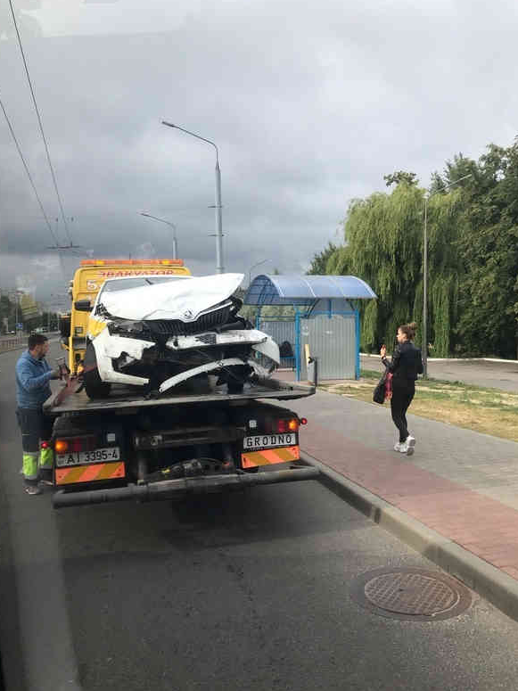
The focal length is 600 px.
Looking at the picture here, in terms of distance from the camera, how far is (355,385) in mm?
17587

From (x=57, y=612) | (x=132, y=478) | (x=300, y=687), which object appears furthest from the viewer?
(x=132, y=478)

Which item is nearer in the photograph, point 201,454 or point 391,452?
point 201,454

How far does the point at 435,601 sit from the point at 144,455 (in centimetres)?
249

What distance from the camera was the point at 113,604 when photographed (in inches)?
152

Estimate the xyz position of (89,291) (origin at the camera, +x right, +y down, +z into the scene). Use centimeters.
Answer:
(-349, -112, 1243)

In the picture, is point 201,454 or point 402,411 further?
point 402,411

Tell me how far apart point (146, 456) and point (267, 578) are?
4.86 feet

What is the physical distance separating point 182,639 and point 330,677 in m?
0.87

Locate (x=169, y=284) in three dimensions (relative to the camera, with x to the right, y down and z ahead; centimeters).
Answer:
(-84, -57, 571)

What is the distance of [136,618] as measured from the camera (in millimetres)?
3654

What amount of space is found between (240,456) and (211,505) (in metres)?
1.00

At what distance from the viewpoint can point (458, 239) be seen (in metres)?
29.4

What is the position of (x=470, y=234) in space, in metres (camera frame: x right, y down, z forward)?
(11.03, -5.82, 31.61)

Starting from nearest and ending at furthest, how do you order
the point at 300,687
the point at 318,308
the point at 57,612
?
the point at 300,687
the point at 57,612
the point at 318,308

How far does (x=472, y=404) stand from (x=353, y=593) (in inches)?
399

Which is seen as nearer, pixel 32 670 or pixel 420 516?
pixel 32 670

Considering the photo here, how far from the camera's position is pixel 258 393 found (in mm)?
5198

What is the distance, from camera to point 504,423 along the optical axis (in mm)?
10421

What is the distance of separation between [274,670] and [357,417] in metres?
8.26

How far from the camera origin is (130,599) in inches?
154

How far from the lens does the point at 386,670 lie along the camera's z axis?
306 cm

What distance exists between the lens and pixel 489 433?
9426mm
